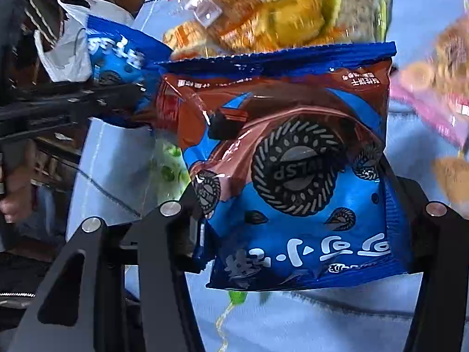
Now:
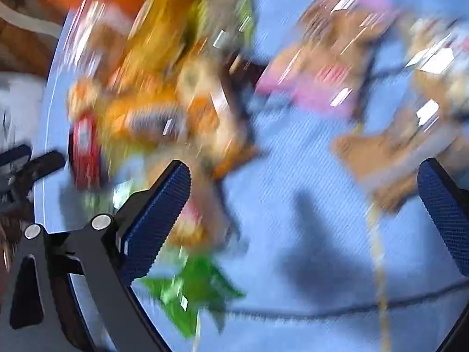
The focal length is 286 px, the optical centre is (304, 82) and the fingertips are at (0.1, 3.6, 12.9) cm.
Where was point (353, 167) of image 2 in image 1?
[454, 190]
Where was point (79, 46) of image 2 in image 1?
out of view
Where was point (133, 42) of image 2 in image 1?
[262, 7]
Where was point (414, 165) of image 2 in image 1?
out of view
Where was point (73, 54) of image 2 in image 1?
out of view
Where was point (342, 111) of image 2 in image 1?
[456, 135]
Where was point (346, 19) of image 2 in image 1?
out of view
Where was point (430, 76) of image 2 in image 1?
out of view
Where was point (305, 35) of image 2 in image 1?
[440, 55]
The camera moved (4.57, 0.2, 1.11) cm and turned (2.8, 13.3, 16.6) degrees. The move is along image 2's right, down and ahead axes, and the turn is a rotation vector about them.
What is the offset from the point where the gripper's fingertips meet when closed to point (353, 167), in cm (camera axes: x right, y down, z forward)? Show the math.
Match in image 1: (454, 190)
Lens distortion: too large to triangulate
Estimated depth ≈ 17.3 cm
Right of the camera ≈ 3.1 cm
Down from the camera ≈ 5.4 cm
Offset = (right, down, depth) - fingertips = (3.1, 5.4, 17.3) - (0.1, 3.6, 12.9) = (3.0, 1.8, 4.4) cm
Would closing now pinch that exact spot? no
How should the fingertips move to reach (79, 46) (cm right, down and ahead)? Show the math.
Match in image 1: out of view, so can't triangulate
Estimated depth ≈ 20.9 cm
Right of the camera ≈ -21.6 cm
Down from the camera ≈ -3.5 cm
Offset = (right, down, depth) - fingertips = (-21.6, -3.5, 20.9) - (0.1, 3.6, 12.9) = (-21.7, -7.1, 8.0) cm
Would closing now pinch that exact spot? no
